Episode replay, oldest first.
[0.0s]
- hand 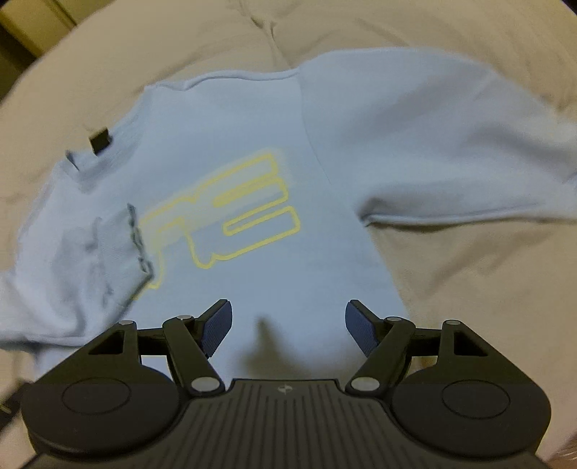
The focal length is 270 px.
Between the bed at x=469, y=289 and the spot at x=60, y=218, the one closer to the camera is the bed at x=469, y=289.
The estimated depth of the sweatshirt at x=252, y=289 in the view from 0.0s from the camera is 24.0 cm.
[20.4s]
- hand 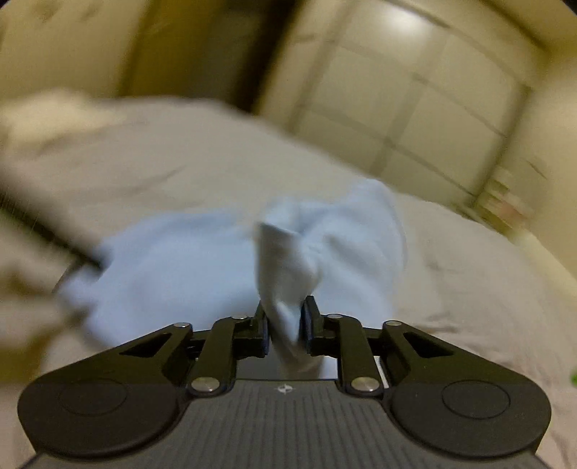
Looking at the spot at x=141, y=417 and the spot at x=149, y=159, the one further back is the spot at x=149, y=159.
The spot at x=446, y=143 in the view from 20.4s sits 163.8 cm from the camera.
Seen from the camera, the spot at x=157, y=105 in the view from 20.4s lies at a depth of 75.8 cm.
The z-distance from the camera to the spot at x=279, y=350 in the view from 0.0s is 22.4 cm.
